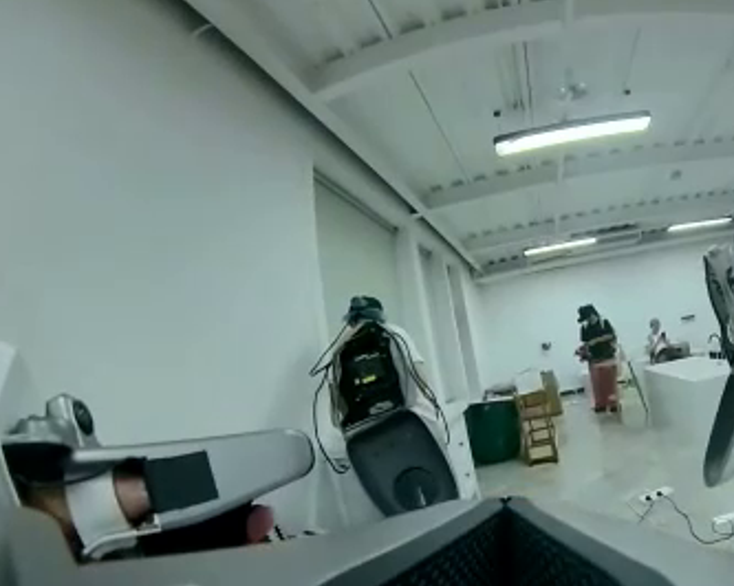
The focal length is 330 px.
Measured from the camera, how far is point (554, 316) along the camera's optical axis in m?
3.94

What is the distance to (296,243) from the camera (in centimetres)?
181.7

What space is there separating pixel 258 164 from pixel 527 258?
365.3 centimetres

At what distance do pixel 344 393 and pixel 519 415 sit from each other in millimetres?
2031

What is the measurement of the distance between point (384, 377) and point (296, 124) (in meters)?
1.57

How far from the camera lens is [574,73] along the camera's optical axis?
171.6cm

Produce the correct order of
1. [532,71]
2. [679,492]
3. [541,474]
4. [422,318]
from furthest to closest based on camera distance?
[422,318]
[541,474]
[532,71]
[679,492]

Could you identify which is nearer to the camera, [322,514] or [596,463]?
[322,514]

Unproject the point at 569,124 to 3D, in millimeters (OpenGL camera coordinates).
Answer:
(1192, 1146, -1804)

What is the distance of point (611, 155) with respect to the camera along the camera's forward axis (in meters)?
2.48

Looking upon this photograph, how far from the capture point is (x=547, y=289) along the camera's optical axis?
402.6 cm

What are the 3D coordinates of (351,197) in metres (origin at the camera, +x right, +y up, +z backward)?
(-0.141, 0.748, -2.760)

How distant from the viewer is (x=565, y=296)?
3.89 meters

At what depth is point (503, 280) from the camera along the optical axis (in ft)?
14.35

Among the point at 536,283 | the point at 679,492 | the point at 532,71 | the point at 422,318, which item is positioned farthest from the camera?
the point at 536,283

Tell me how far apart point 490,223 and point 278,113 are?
10.053 feet

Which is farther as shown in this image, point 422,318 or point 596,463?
point 422,318

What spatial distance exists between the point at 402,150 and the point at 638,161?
2153mm

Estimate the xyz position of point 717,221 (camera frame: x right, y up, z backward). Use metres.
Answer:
(4.340, 1.152, -2.768)

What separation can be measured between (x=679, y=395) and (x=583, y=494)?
1260 millimetres

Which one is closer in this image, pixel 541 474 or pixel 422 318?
pixel 541 474

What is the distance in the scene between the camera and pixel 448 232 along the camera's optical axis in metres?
4.09

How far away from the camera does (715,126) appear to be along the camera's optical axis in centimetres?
177.2
